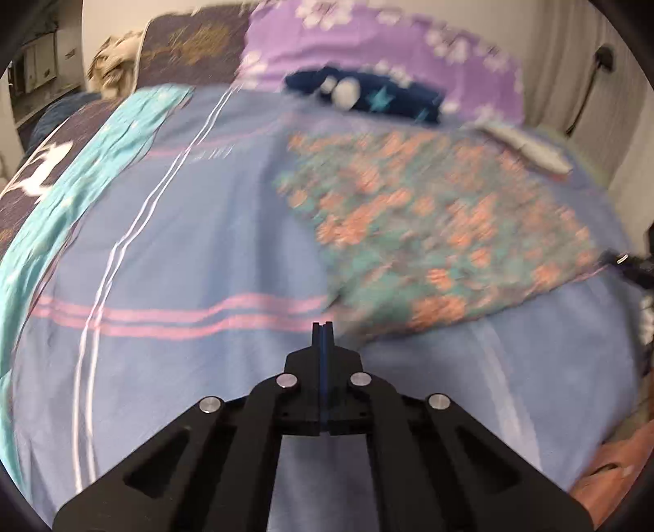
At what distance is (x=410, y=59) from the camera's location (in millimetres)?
806

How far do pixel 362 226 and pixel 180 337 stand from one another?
17.9 centimetres

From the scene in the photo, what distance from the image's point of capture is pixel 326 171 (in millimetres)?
272

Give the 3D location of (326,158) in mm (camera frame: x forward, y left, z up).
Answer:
(293, -4, 135)

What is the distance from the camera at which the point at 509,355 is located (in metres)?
0.155

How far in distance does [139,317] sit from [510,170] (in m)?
0.621

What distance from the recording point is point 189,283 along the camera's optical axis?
0.190 meters

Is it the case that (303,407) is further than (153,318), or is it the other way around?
(153,318)

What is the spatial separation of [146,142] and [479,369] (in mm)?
629

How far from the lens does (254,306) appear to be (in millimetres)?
174

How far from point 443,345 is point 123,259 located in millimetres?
313

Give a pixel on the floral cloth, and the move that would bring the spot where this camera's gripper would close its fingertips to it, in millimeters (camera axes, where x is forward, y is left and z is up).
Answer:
(429, 228), offset (99, -104, 72)

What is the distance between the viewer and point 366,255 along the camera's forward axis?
0.665 ft

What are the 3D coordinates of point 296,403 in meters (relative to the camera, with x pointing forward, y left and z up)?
(0.071, 0.009, -0.044)

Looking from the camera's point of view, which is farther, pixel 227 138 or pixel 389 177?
pixel 227 138

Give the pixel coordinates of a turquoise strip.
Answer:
(82, 172)

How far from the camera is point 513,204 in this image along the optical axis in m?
0.303

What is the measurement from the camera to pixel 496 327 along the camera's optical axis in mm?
172

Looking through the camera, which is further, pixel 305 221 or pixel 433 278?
pixel 305 221
